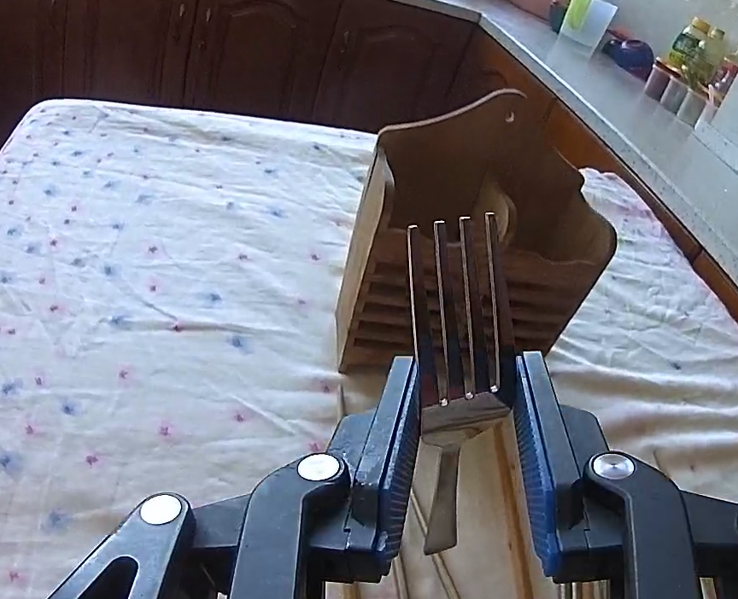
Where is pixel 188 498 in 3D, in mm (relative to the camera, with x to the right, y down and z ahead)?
(-97, 105, 253)

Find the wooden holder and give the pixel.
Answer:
(480, 239)

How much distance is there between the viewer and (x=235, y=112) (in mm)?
1294

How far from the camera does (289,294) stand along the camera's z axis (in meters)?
0.381

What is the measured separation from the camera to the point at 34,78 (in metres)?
1.095

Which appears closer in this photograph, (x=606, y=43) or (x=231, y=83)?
(x=231, y=83)

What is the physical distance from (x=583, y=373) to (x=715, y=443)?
0.440 feet

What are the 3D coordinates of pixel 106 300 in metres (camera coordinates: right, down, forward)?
(-0.180, 0.006, 0.329)

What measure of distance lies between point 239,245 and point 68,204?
154mm

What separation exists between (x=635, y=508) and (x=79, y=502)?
261 mm

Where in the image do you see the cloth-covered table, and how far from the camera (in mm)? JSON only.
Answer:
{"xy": [104, 273], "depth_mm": 344}

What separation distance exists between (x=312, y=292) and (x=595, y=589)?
10.91 inches

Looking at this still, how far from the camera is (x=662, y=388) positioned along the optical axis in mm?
395

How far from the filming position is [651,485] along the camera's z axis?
2.83 inches

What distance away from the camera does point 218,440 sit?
28.3 centimetres

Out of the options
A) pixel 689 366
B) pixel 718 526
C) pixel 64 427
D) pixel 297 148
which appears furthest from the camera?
pixel 297 148

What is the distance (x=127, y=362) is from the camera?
0.987 ft

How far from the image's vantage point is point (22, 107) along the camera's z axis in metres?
1.141

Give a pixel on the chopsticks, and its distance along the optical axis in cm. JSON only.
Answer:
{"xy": [523, 597], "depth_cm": 24.8}

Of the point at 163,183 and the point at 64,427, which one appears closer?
the point at 64,427

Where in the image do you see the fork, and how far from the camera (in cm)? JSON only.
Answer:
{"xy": [465, 415], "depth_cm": 12.6}
